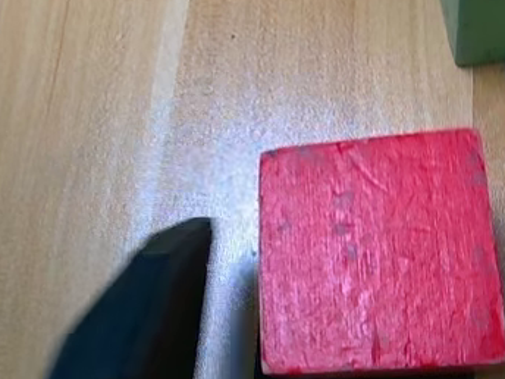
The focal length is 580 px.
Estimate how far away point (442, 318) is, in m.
0.095
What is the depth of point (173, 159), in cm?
15.4
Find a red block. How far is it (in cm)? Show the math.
Location: (379, 248)
Endpoints: (259, 268), (496, 246)
Size in the image = sqrt((496 - 259)^2 + (268 - 246)^2) = 238 px
True size ≈ 4.1 cm
Distance from the camera = focal length * true size / size in the image = 580 * 4.1 / 238 = 10.0 cm
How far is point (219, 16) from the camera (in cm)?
16.5
